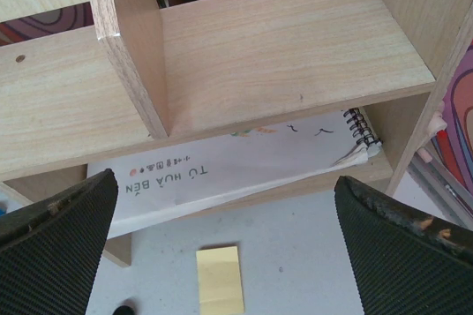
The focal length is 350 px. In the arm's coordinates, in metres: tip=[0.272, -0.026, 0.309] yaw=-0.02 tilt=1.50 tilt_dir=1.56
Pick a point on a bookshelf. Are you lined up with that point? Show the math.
Bookshelf: at (283, 41)
Where the gripper would land if lowered straight down: (273, 310)
Error right in the image ≈ 0.034 m
Error up in the image ≈ 0.148 m
Image right, in the arm's axes = (cos(yaw), sin(yaw)) = (cos(-0.02), sin(-0.02)) = (1.000, -0.020)
Image up, in the arm's axes = (-sin(yaw), cos(yaw)) = (0.020, 1.000)
Move = error right × image right + error up × image up = 0.034 × (1.000, -0.020) + 0.148 × (0.020, 1.000) = (0.037, 0.147) m
Target = tip + move = (0.272, -0.026) + (0.037, 0.147) = (0.309, 0.121) m
Distance to move = √(0.037² + 0.147²) = 0.152 m
Lined up (within 0.02 m)? 0.152 ≥ 0.02, so no
